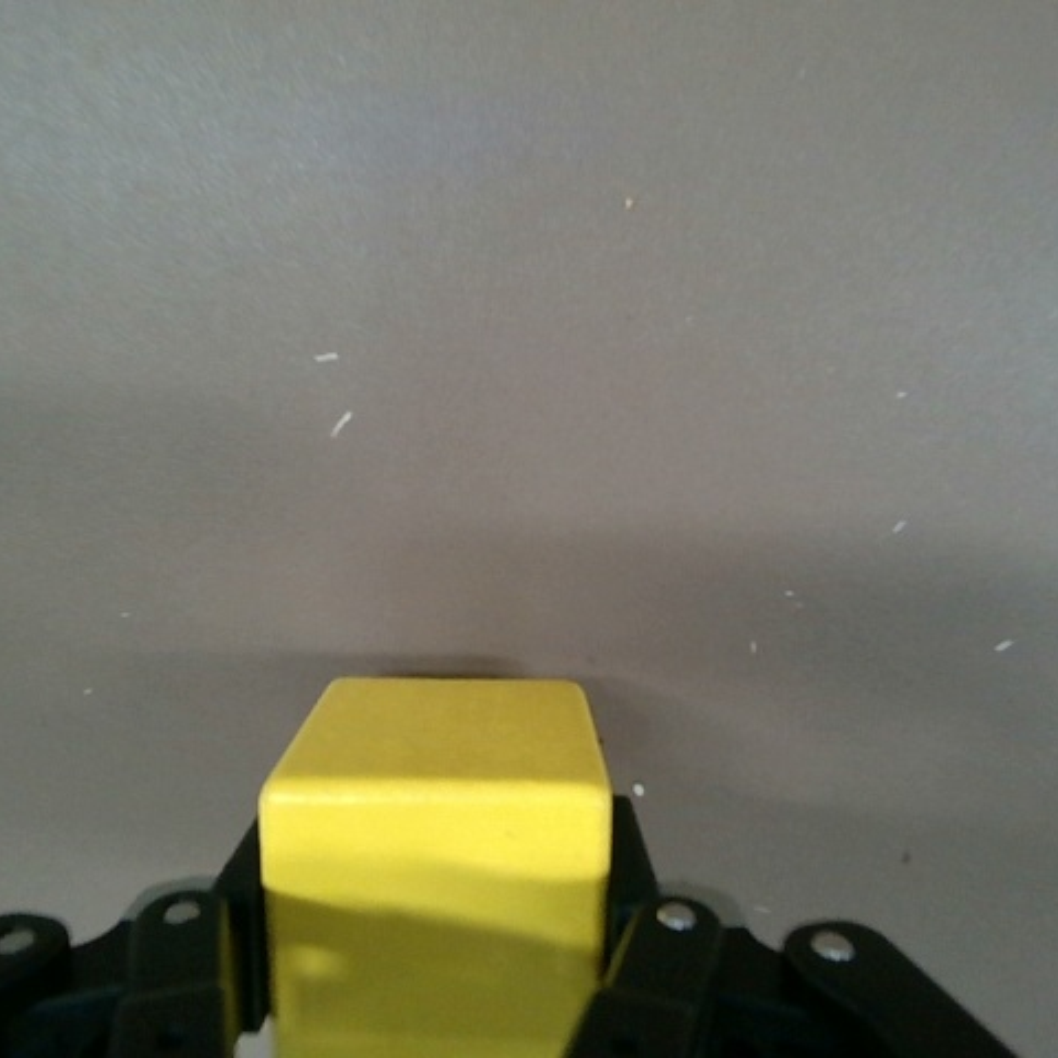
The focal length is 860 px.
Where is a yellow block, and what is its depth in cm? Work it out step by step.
Location: (435, 810)
Endpoints: (263, 868), (607, 868)
Size in the image = 607 − 263 = 344 px
Physical size ≈ 4.8 cm
Distance from the camera = focal length × physical size ÷ size in the image = 860 × 4.8 ÷ 344 = 12.0 cm
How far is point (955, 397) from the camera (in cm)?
17.3
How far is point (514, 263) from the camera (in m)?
0.171
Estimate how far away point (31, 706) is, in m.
0.193
